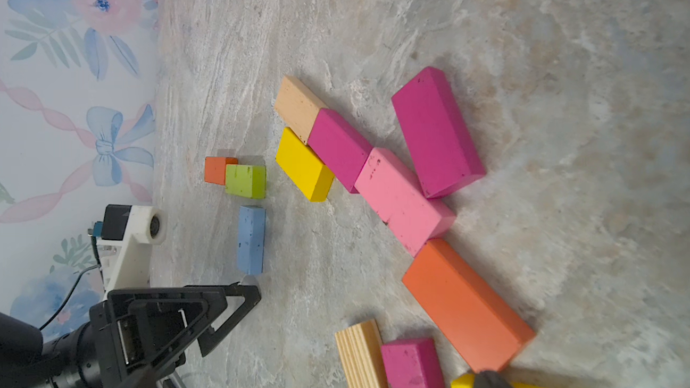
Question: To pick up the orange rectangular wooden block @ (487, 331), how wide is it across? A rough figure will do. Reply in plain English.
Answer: The physical width of the orange rectangular wooden block @ (487, 331) comes out to 3 centimeters.

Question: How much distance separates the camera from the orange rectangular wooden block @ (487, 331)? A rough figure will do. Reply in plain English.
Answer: The orange rectangular wooden block @ (487, 331) lies at roughly 16 centimeters from the camera.

